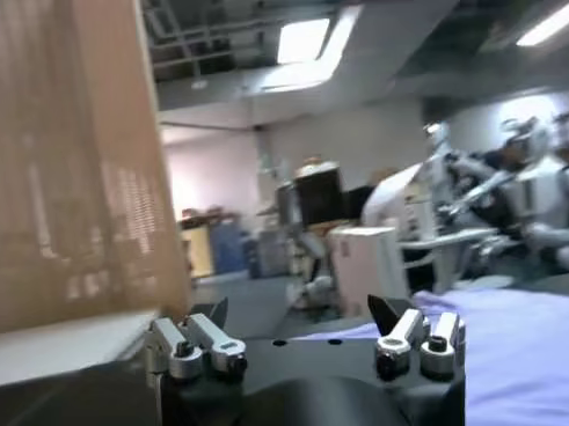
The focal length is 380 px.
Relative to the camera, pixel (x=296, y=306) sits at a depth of 348 centimetres.
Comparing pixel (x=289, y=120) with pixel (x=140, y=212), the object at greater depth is pixel (x=289, y=120).
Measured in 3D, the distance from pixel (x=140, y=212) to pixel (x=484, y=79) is 500 centimetres.
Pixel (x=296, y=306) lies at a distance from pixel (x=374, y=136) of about 290 centimetres.
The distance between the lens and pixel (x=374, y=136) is 531 centimetres.
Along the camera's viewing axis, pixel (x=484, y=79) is 494 centimetres out.
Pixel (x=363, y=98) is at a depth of 528 centimetres.
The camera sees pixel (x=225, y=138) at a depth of 567 centimetres.
